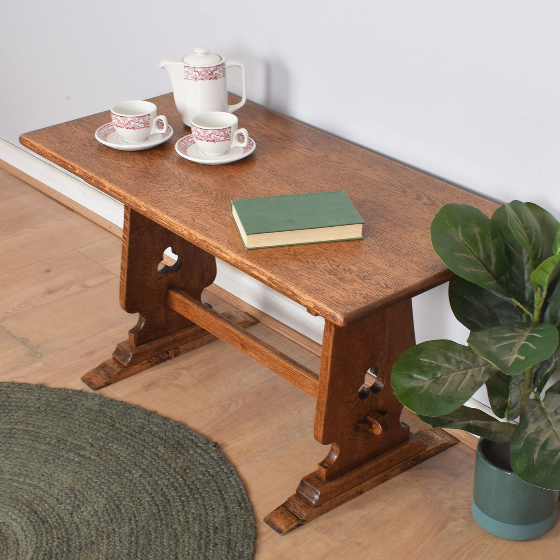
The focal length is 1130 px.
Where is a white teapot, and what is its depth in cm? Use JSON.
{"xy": [201, 83], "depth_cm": 210.9}
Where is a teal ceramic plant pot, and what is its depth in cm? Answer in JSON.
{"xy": [509, 498], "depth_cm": 192.2}
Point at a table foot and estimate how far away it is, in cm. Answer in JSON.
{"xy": [355, 480], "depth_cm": 207.5}
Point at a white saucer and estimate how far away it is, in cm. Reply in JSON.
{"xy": [202, 158], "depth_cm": 203.3}
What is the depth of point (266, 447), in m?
2.184
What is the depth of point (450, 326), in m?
2.167
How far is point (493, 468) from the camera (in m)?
1.909
